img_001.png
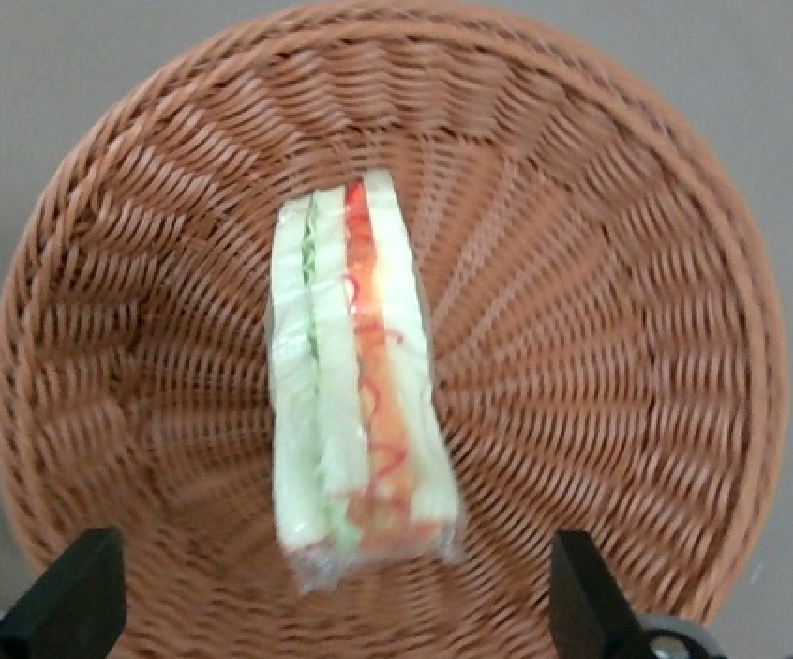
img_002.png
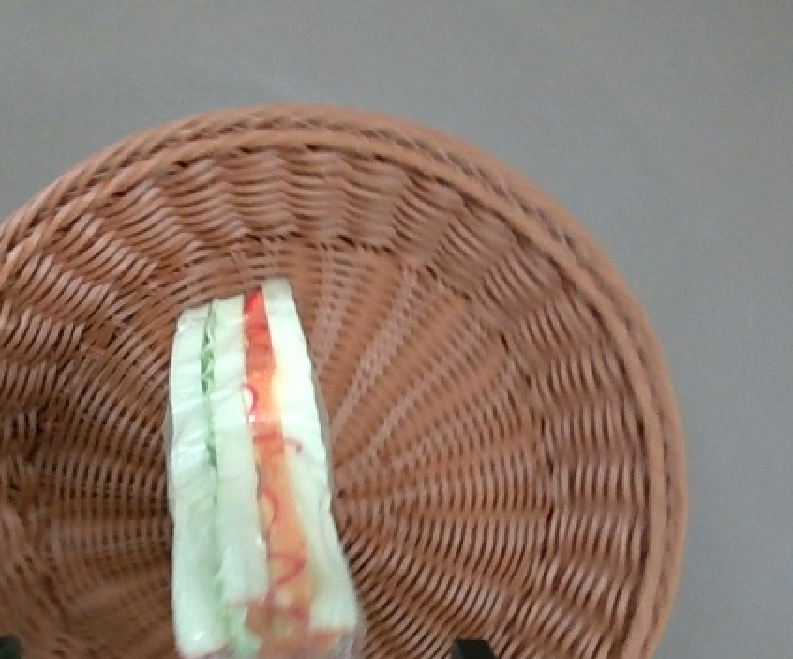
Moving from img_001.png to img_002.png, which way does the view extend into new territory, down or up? up
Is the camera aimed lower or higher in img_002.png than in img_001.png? higher
